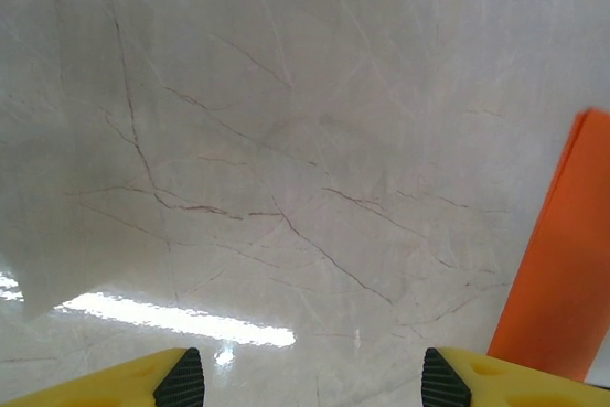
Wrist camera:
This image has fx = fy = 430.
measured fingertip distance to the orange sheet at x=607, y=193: 18.0 cm
